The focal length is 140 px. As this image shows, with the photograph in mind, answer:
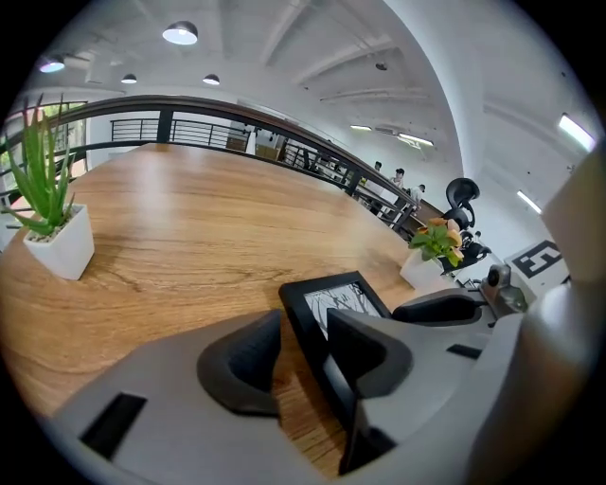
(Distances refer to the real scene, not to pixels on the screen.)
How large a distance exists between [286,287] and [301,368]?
2.47 inches

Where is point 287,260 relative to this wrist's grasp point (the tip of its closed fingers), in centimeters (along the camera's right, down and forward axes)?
(-2.6, -3.1, 5.6)

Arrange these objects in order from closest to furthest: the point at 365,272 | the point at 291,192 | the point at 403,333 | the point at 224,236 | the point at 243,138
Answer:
the point at 403,333
the point at 224,236
the point at 365,272
the point at 291,192
the point at 243,138

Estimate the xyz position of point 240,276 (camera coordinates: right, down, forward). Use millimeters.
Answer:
(-57, 33, 124)

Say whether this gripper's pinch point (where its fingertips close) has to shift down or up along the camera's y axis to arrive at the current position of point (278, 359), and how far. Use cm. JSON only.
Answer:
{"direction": "down", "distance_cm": 2.8}

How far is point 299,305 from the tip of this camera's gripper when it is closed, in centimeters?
1.1

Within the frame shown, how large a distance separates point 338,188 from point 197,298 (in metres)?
0.86

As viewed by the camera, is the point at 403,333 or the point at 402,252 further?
the point at 402,252

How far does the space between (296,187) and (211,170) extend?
25.6 cm

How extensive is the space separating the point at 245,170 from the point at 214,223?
0.31 meters

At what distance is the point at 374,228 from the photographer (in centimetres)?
43.7

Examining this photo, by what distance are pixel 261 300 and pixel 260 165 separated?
1.826ft

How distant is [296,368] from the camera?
79 millimetres

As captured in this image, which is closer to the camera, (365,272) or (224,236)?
(224,236)

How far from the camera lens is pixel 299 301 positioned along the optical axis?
0.382ft

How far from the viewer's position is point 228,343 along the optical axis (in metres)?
0.05

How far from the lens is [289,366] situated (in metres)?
0.08

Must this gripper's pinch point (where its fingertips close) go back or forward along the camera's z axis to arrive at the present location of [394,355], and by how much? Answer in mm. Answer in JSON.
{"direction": "back", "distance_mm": 69}

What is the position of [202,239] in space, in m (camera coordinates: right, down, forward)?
(-0.109, -0.002, 0.136)

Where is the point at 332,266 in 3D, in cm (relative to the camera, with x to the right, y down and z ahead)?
(4.0, 3.5, 19.0)

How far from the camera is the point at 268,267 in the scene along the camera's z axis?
0.478 ft

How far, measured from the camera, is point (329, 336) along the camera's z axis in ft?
0.31

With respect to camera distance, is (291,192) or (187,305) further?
(291,192)

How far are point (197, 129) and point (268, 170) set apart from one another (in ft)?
18.00

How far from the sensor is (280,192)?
1.125 ft

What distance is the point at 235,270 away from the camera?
12.6cm

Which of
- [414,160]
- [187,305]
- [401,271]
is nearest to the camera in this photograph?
[187,305]
